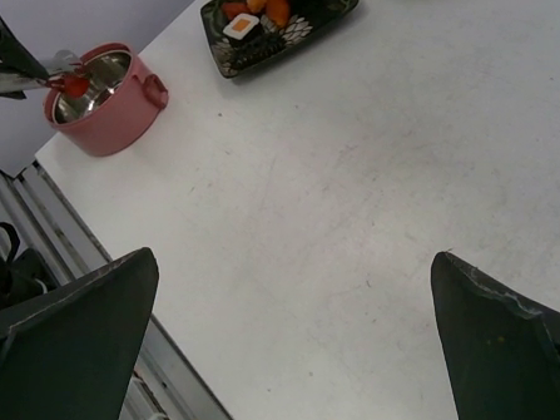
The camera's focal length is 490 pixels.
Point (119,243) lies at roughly fifty-seven centimetres from the camera.
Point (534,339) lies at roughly eight centimetres from the camera.
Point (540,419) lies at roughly eight centimetres from the camera.
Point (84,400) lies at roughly eleven centimetres from the camera.
